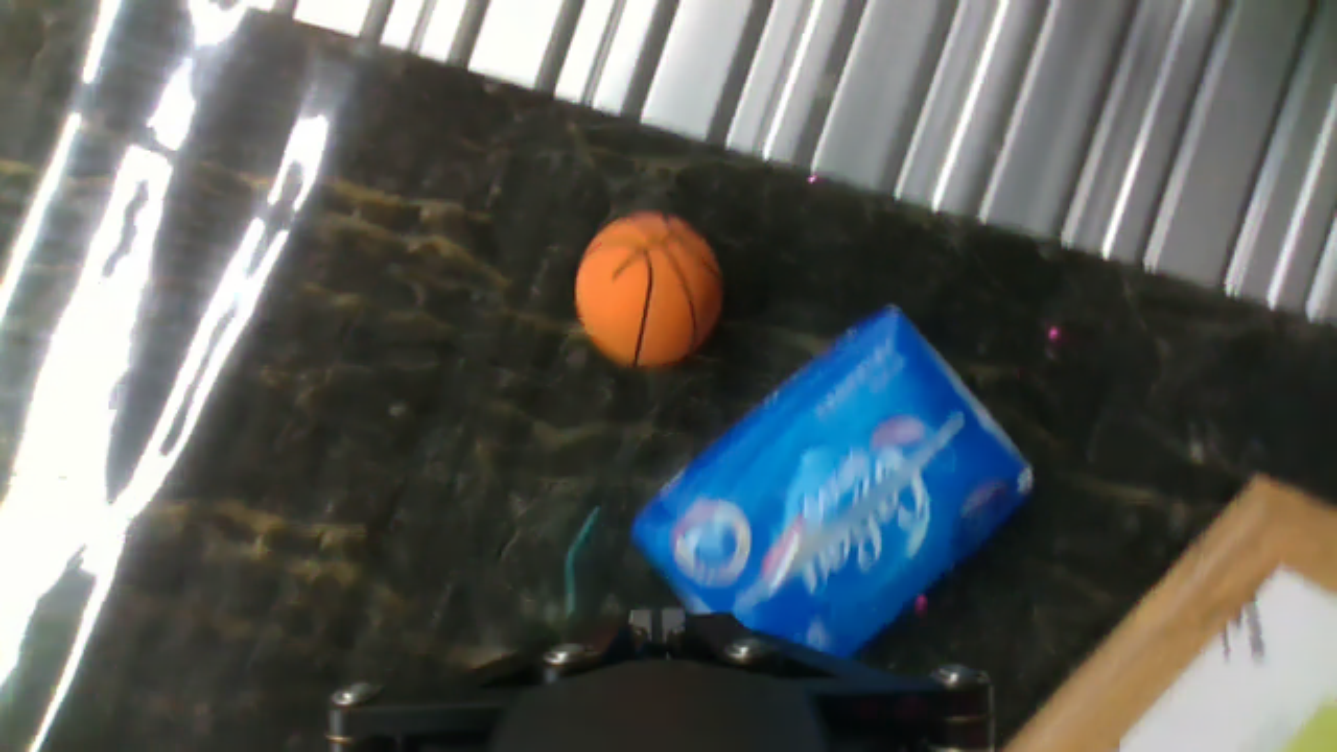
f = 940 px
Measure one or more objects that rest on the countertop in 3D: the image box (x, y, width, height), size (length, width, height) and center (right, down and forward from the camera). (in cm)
1. blue tissue pack: [633, 307, 399, 349], [13.9, 9.7, 5.4], [6.6, 5.1, 39.3] cm

